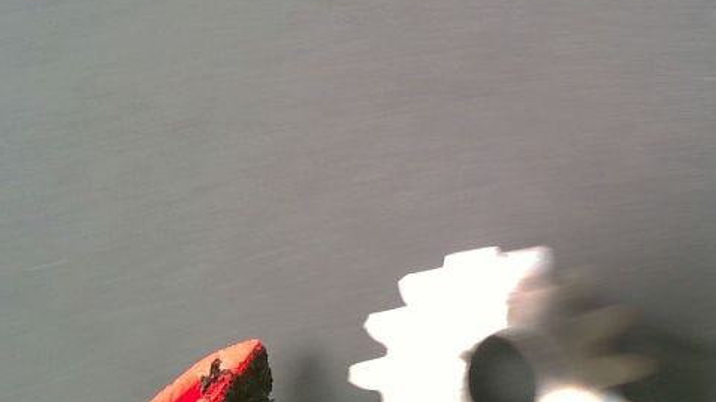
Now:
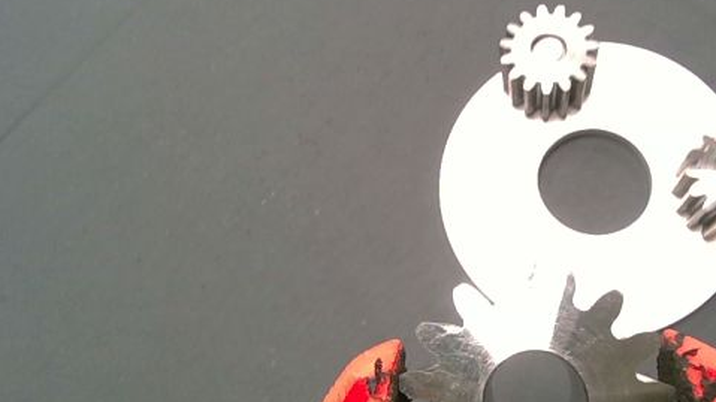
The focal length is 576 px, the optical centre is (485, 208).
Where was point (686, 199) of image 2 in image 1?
out of view
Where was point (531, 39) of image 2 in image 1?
out of view
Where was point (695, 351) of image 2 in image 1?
on the gripper
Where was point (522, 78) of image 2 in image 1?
out of view
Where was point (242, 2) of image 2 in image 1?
out of view
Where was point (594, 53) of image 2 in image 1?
out of view
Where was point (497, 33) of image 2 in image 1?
out of view
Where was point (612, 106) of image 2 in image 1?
out of view
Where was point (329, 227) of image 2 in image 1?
out of view
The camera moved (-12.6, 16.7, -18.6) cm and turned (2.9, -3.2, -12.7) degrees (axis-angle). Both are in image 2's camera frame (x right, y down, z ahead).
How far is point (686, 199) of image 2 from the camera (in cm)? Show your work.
In image 1: out of view, so can't triangulate
Estimated depth ~ 23.5 cm
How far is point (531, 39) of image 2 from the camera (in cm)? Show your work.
In image 1: out of view, so can't triangulate
Estimated depth ~ 24.9 cm
